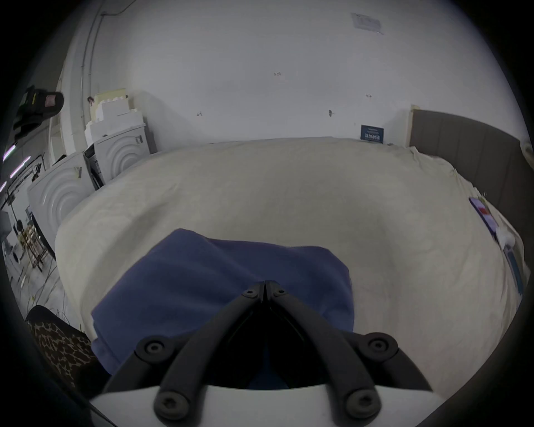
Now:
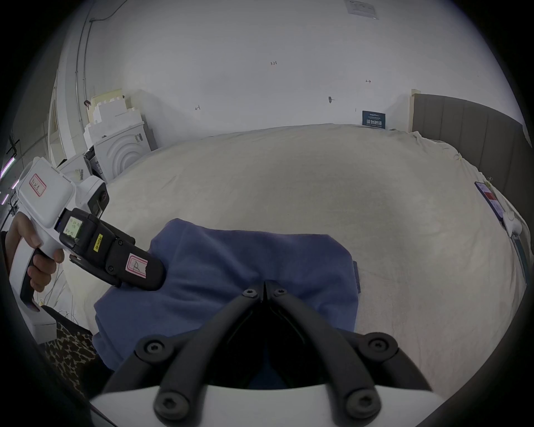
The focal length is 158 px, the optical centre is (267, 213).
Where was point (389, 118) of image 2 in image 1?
[388, 132]
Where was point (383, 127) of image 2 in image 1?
[381, 141]
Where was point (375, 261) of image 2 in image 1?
[368, 276]
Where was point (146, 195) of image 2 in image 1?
[146, 201]
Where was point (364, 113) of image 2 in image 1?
[362, 127]
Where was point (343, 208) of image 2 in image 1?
[339, 225]
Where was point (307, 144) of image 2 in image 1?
[306, 158]
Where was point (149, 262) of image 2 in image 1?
moved
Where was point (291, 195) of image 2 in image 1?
[290, 210]
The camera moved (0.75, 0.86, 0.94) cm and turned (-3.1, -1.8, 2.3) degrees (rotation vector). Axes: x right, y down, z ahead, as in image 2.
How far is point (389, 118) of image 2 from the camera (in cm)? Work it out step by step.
Match in image 1: (388, 132)
Lens distortion: too large to triangulate
Depth by eye ≈ 73.0 cm
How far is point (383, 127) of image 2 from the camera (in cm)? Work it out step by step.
Match in image 1: (381, 141)
Lens distortion: too large to triangulate
Depth by eye ≈ 78.6 cm
